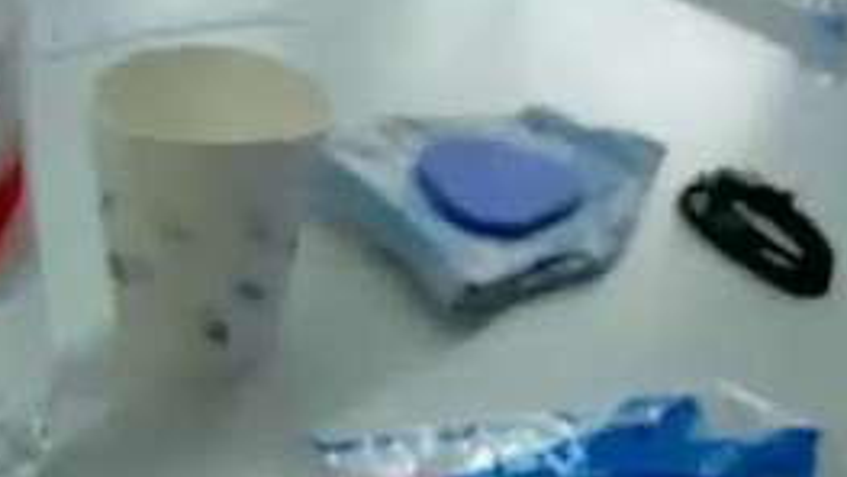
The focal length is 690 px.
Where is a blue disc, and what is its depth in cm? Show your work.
Pixel: (491, 188)
Opposite edges: (417, 162), (569, 213)
Size in pixels = sqrt((569 - 417)^2 + (213 - 162)^2) = 160 px
Physical size ≈ 7.6 cm
Depth = focal length * physical size / size in pixels = 690 * 7.6 / 160 = 32.8 cm
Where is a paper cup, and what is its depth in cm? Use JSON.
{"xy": [169, 107], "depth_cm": 17.8}
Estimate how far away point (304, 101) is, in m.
0.183
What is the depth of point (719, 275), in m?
0.341
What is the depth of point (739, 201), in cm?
42.7
